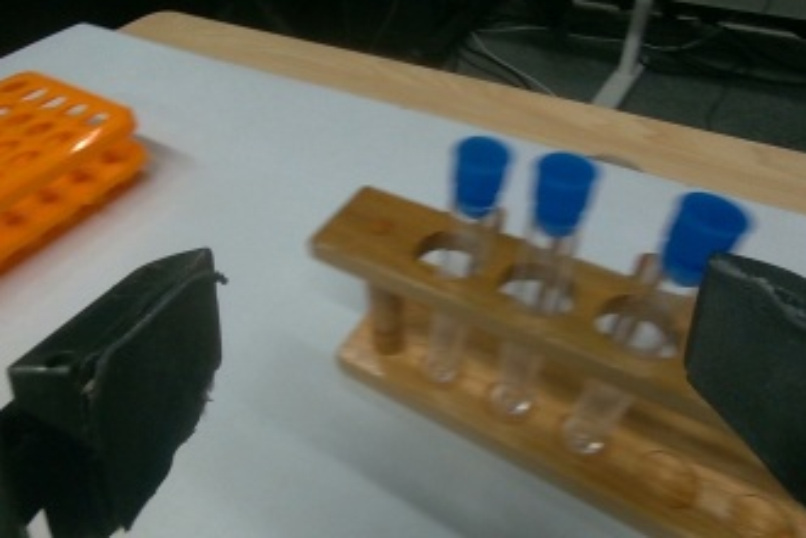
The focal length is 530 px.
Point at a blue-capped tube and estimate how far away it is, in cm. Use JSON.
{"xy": [483, 154], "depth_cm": 14.3}
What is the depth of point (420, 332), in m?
0.237
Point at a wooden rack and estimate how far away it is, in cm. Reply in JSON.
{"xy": [678, 475], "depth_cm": 18.6}
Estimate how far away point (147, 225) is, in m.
0.321
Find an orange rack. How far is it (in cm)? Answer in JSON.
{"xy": [3, 164], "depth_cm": 29.2}
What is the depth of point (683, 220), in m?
0.122
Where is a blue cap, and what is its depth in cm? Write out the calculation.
Position in the image: (709, 227)
Edges: (668, 276), (725, 200)
Span in the image = sqrt((725 - 668)^2 + (276 - 200)^2) = 95 px
Actual span: about 2.2 cm
Distance = focal length * actual span / span in the image = 530 * 2.2 / 95 = 12.3 cm
